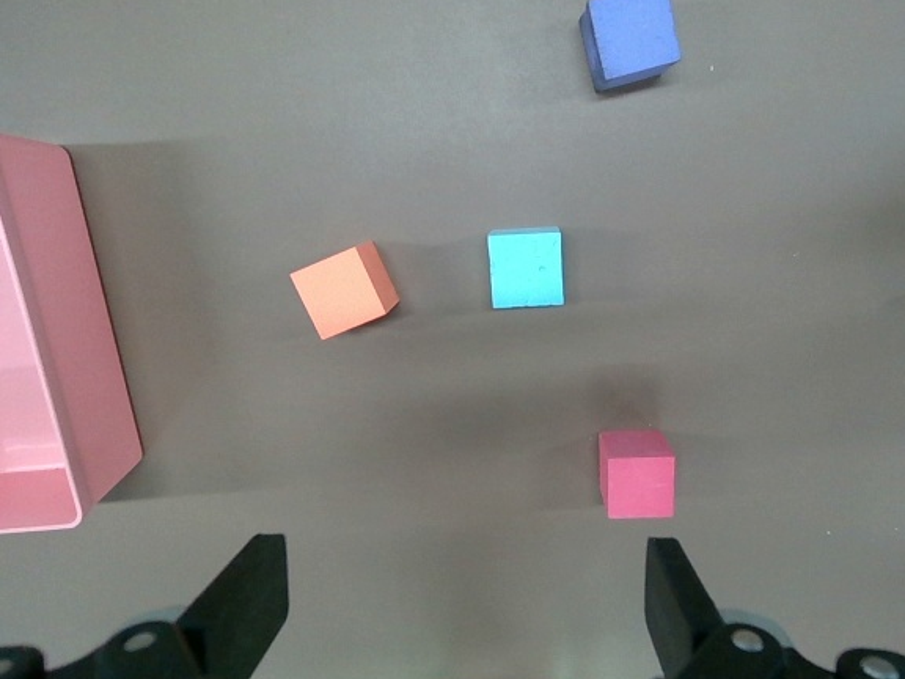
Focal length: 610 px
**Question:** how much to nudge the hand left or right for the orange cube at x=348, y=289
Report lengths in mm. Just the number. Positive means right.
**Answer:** -120

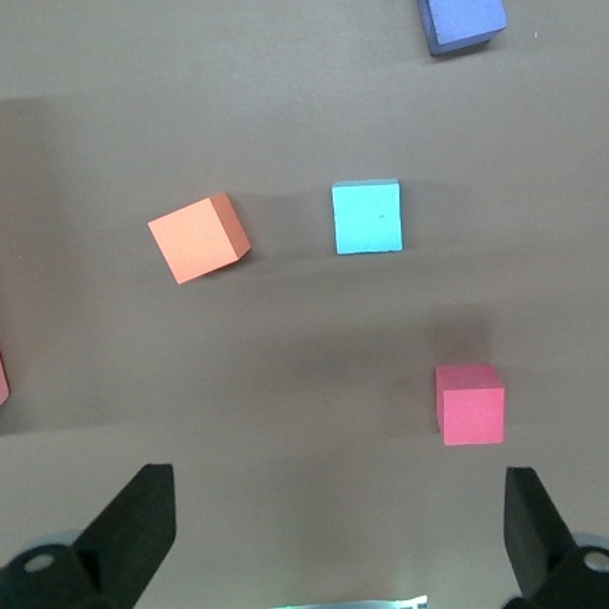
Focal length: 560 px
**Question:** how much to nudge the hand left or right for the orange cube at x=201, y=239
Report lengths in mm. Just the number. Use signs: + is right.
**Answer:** -144

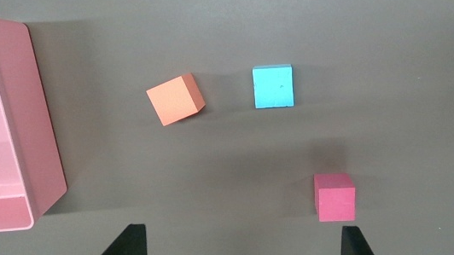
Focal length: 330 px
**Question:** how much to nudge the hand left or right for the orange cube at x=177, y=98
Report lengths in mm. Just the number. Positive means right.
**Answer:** -125

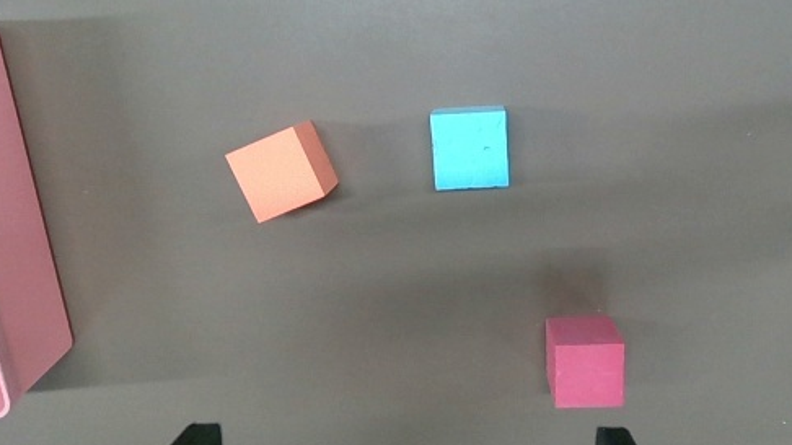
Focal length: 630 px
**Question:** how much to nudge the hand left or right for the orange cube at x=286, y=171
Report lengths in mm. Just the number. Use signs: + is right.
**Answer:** -120

